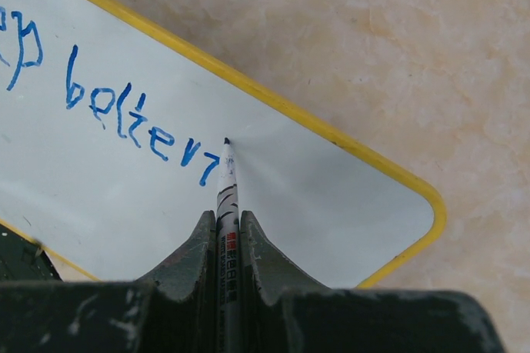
Prompt: What's the along-axis gap between the gripper tips and the board at 92,110?
Response: 0.090 m

Prompt: Is the board at 92,110 to your left, gripper-wise? True or false?
Response: True

Prompt: What's the approach-axis offset to the yellow strip at 139,23 from the fingertips?
Response: 0.092 m

Prompt: Relative to my gripper, is the yellow strip at 139,23 on the left or the right?
Response: Left

Prompt: Is the marker at 228,241 at a distance of less than 0.1 m from the tips of the gripper fingers? True or false?
Response: True

